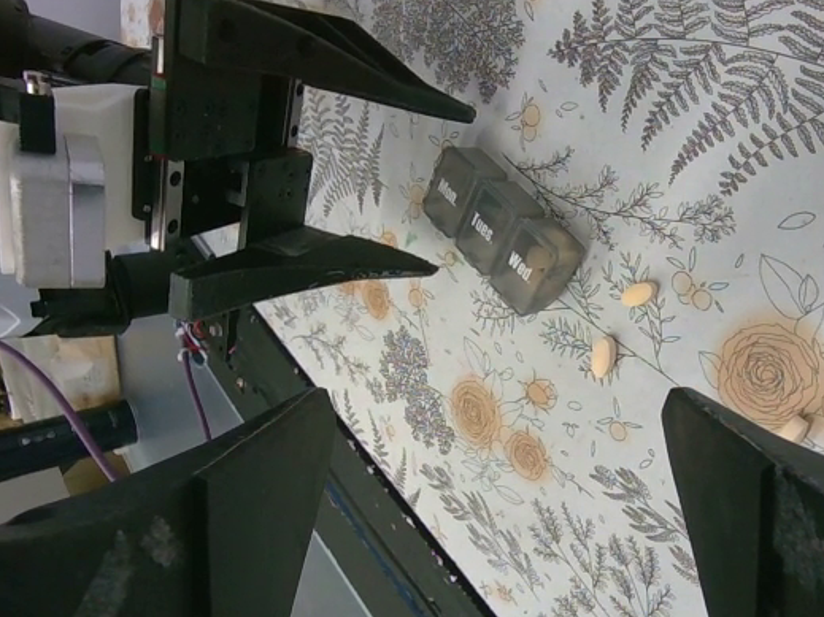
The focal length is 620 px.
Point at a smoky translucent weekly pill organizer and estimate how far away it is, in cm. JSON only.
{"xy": [529, 256], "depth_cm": 27.2}
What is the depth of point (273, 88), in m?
0.282
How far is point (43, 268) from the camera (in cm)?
18.8
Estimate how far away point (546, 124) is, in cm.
28.0
